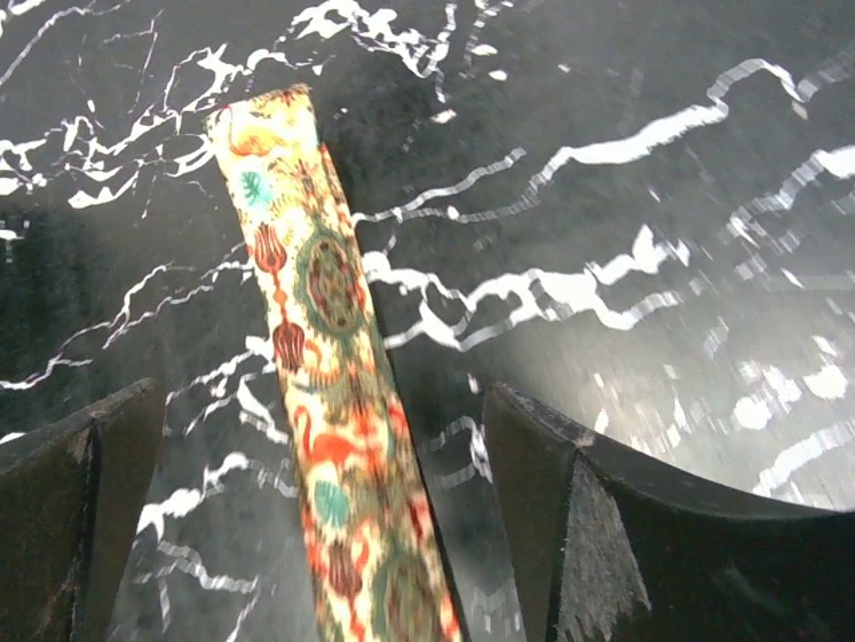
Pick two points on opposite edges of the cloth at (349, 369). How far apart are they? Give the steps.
True span ≈ 3.7 cm
Edge pixels: (282, 386), (387, 360)
Apparent span = √((387 - 282)² + (386 - 360)²) = 108 px
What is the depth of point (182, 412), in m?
0.225
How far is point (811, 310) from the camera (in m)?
0.170
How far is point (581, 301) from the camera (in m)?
0.189
